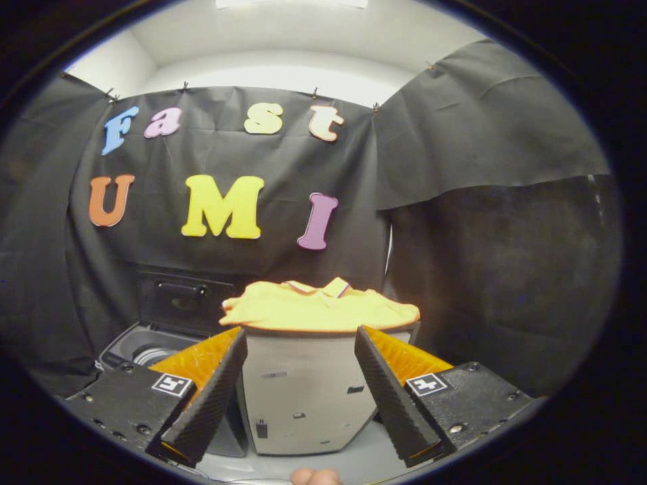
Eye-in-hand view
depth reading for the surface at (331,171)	1.041 m
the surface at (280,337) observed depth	0.351 m
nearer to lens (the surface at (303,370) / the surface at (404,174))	the surface at (303,370)
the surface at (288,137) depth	0.991 m
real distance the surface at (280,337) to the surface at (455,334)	0.623 m
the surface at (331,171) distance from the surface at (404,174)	0.365 m
